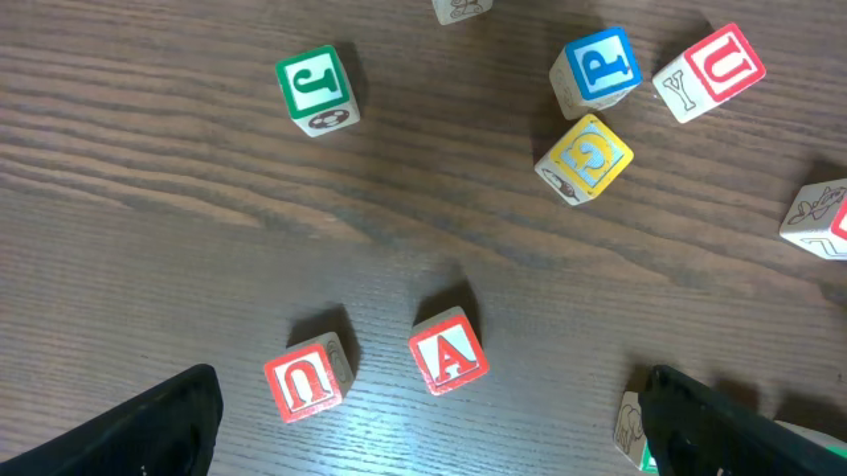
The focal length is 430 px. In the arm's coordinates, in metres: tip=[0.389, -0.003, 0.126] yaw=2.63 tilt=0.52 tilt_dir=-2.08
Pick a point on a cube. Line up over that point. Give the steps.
Cube: pixel (450, 356)
Where the gripper would land: (424, 324)
Gap right in the picture ≈ 0.012 m
Gap up in the picture ≈ -0.014 m
Picture right, in the arm's axes = (cos(yaw), sin(yaw)) = (cos(2.63), sin(2.63)) = (-0.872, 0.490)
Picture up, in the arm's axes = (-sin(yaw), cos(yaw)) = (-0.490, -0.872)
Move = gap right × picture right + gap up × picture up = 0.012 × (-0.872, 0.490) + (-0.014) × (-0.490, -0.872) = (-0.004, 0.018) m
Target = tip + move = (0.389, -0.003) + (-0.004, 0.018) = (0.385, 0.015) m
Length of the move = √((-0.004)² + 0.018²) = 0.018 m
Already lined up (within 0.02 m)? 0.018 < 0.02, so yes
